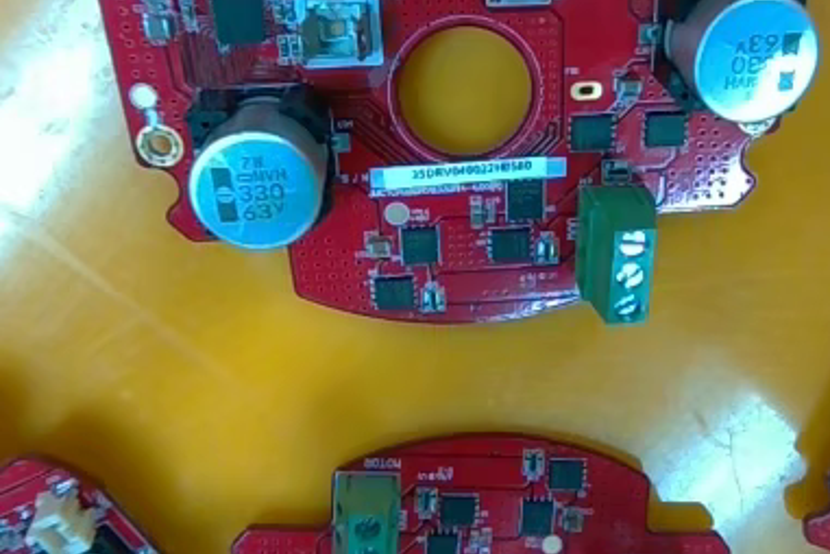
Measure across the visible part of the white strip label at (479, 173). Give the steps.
Real size: about 2.8 cm
Endpoints: (370, 183), (566, 166)
Size in pixels = sqrt((566 - 370)^2 + (183 - 166)^2) = 197 px
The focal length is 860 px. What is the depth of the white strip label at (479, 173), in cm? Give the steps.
Depth = focal length * real size / size in pixels = 860 * 2.8 / 197 = 12.2 cm
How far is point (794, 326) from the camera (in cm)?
14.2
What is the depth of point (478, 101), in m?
0.120
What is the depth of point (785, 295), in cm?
14.0
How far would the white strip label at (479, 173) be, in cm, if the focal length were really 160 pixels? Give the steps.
Depth = focal length * real size / size in pixels = 160 * 2.8 / 197 = 2.3 cm
